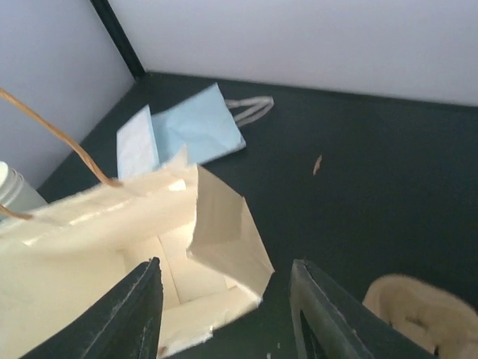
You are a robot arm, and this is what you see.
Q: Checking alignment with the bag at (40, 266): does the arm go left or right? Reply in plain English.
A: Should be left.
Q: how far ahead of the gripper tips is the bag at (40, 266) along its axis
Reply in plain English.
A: Estimated 131 millimetres.
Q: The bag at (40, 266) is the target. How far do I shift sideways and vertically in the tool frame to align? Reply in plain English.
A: The gripper should go 158 millimetres left and 123 millimetres down.
